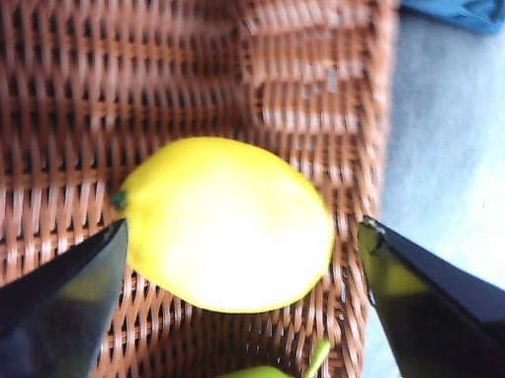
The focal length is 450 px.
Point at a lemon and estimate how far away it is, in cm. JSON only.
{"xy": [226, 226], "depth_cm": 13.4}
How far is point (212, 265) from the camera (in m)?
0.133
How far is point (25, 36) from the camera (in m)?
0.143
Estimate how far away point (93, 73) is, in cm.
15.8
